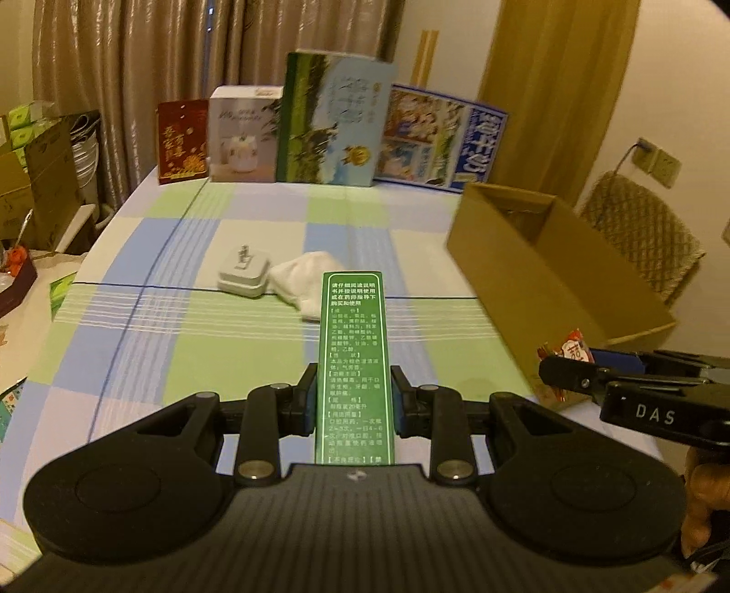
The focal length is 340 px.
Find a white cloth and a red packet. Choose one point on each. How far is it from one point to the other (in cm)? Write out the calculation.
White cloth: pixel (295, 281), depth ≈ 40.1 cm
Red packet: pixel (181, 120), depth ≈ 52.4 cm
Gap in the image plane ≈ 40.0 cm
Depth gap = 52.4 − 40.1 = 12.3 cm
Distance = √(gap in the image plane² + depth gap²) = √(40.0² + 12.3²) = 41.8 cm
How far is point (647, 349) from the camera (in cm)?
31.2
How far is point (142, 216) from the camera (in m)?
0.500
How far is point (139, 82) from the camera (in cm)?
107.3
